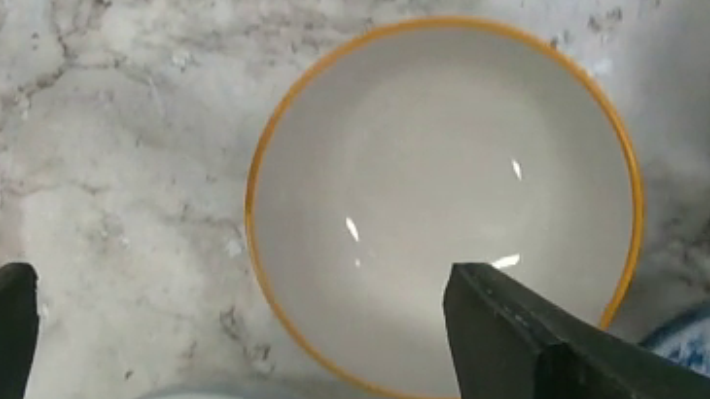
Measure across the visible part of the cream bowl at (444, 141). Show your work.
Real size ≈ 11.1 cm
Edges: (267, 296), (613, 109)
Apparent size = sqrt((613 - 267)^2 + (296 - 109)^2) = 393 px
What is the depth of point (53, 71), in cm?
29.9
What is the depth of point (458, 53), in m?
0.232
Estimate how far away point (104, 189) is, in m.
0.297
